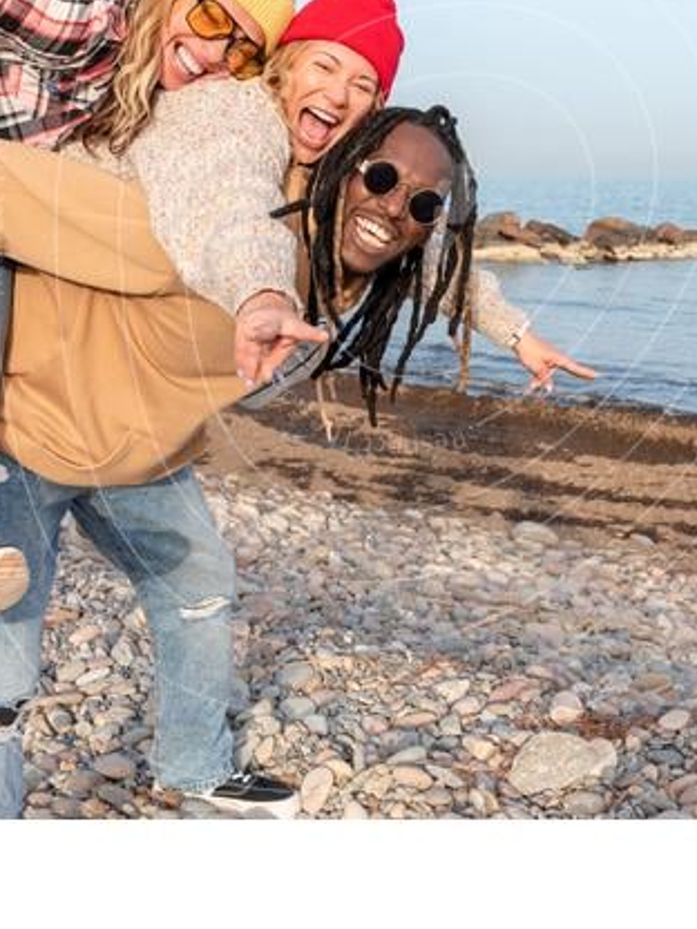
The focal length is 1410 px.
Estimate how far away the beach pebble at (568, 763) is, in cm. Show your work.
Opposite edges: (505, 778), (617, 751)
Physical span ≈ 38.8 cm
Span in pixels = √((617 - 505)² + (778 - 751)²) = 115 px
Distance from the camera = focal length × physical span / span in pixels = 1410 × 38.8 / 115 = 475.7 cm
